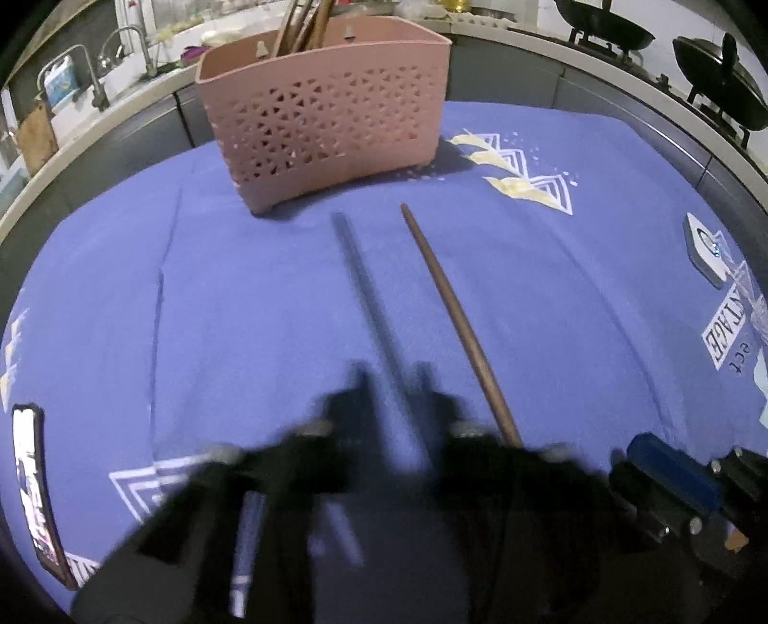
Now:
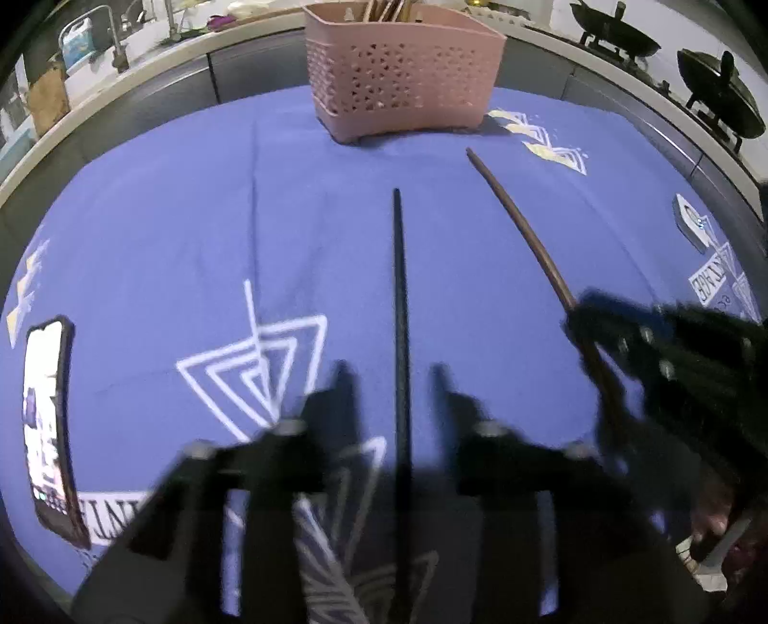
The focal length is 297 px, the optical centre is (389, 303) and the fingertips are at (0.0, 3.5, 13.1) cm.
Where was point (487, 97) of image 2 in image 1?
[437, 124]
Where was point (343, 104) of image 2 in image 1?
[241, 173]
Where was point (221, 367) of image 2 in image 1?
[137, 487]
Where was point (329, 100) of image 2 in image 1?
[228, 169]
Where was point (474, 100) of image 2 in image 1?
[417, 131]
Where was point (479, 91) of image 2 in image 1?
[423, 119]
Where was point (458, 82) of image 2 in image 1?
[390, 113]
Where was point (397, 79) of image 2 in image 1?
[308, 126]
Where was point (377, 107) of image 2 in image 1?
[286, 167]
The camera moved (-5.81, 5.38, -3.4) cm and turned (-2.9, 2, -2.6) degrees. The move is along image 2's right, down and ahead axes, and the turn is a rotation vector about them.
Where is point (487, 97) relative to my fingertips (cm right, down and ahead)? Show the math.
Same point in image 1: (437, 124)
Lens distortion: too large to triangulate
Estimated depth ≈ 21.6 cm
Right of the camera ≈ 9.2 cm
Down from the camera ≈ -19.3 cm
Offset = (right, down, depth) - fingertips = (9.2, -19.3, 21.6) - (0.0, 3.5, 13.1) = (9.2, -22.8, 8.5) cm
Between the fingers? no
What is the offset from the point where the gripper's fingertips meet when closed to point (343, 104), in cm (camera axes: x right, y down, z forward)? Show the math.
Same point in image 1: (241, 173)
Lens distortion: too large to triangulate
Estimated depth ≈ 18.2 cm
Right of the camera ≈ -3.4 cm
Down from the camera ≈ -14.8 cm
Offset = (right, down, depth) - fingertips = (-3.4, -14.8, 18.2) - (0.0, 3.5, 13.1) = (-3.4, -18.3, 5.1) cm
Between the fingers? no
